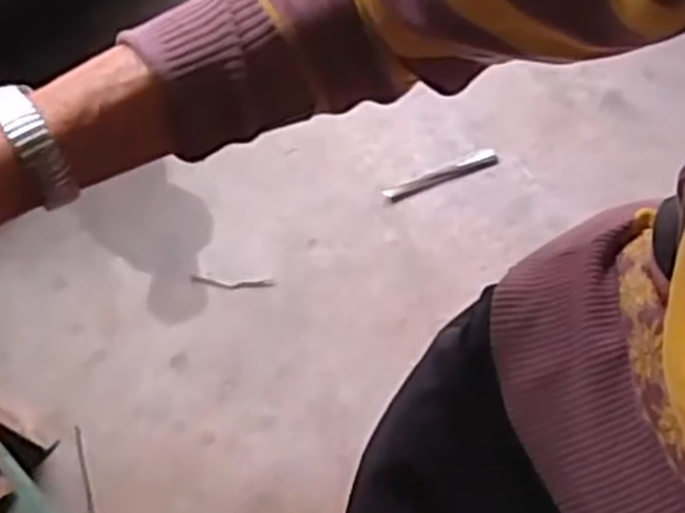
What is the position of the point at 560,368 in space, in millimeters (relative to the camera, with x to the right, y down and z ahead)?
(110, 56, 432)

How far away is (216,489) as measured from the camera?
1.056 meters

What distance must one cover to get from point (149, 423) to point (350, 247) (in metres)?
0.332

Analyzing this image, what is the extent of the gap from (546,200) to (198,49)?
89.2 centimetres

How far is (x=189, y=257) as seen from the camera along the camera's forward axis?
1.172 m

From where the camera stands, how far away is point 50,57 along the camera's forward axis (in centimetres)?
140.1

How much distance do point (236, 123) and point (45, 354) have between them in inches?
30.86

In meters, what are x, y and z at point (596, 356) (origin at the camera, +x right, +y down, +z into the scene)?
(0.124, 0.048, 0.415)

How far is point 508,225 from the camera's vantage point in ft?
3.928

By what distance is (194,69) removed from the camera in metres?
0.379

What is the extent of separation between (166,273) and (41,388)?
0.198 m

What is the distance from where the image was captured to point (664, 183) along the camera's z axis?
46.39 inches

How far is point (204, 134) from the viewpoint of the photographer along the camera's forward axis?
40.3 cm

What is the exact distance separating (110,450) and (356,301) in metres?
0.341

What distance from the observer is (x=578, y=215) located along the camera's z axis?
119.5 cm

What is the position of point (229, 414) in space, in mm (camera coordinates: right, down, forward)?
(-131, 188, 1097)

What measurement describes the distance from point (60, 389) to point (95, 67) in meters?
0.784

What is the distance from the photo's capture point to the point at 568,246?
45.8 cm
